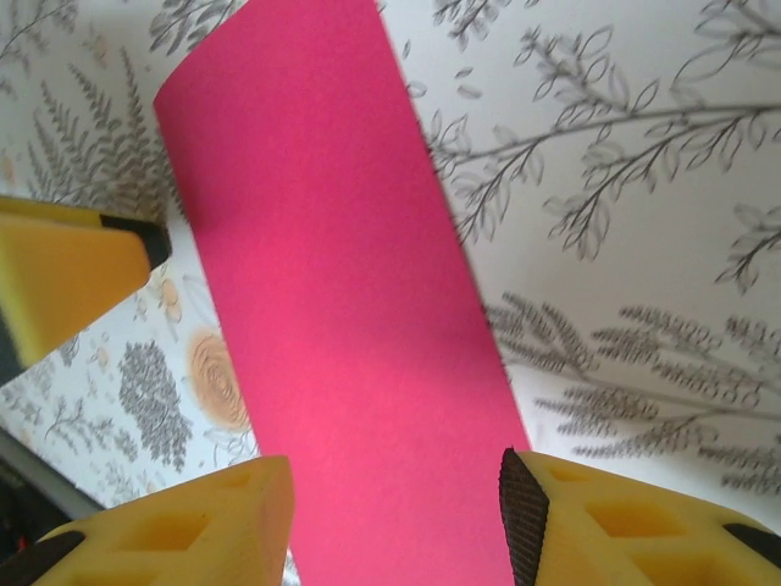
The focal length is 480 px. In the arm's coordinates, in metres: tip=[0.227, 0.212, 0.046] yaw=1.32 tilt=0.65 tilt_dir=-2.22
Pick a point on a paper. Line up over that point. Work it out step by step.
Paper: pixel (370, 371)
Going straight down, the gripper lands at: (478, 408)
Gap right in the image ≈ -0.034 m
Gap up in the image ≈ 0.004 m
Image right, in the arm's axes = (cos(yaw), sin(yaw)) = (cos(1.32), sin(1.32)) = (0.248, 0.969)
Image up, in the arm's axes = (-sin(yaw), cos(yaw)) = (-0.969, 0.248)
Move = gap right × image right + gap up × image up = -0.034 × (0.248, 0.969) + 0.004 × (-0.969, 0.248) = (-0.012, -0.032) m
Goal = tip + move = (0.227, 0.212) + (-0.012, -0.032) = (0.215, 0.180) m
Distance to move = √((-0.012)² + (-0.032)²) = 0.034 m
Lined up before moving (within 0.02 m)? 0.034 ≥ 0.02, so no
